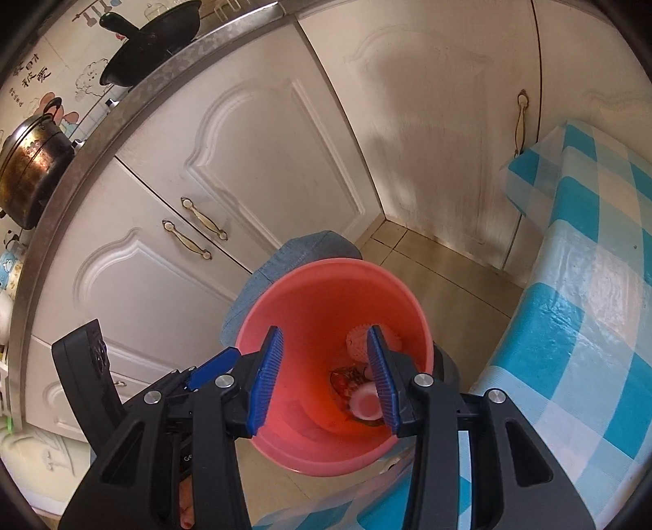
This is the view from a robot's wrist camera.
Looking at this photo, what's the depth of the surface at x=523, y=192?

roughly 0.294 metres

Looking at this photo, what's the depth of the surface at x=199, y=328?

roughly 0.535 metres

Looking at this photo, what's the depth of the surface at x=535, y=216?

roughly 0.287 metres

Looking at this photo, what's the depth of the surface at x=538, y=249?

roughly 0.387 metres

Looking at this photo, what's the depth of the surface at x=137, y=358?

roughly 0.436 metres

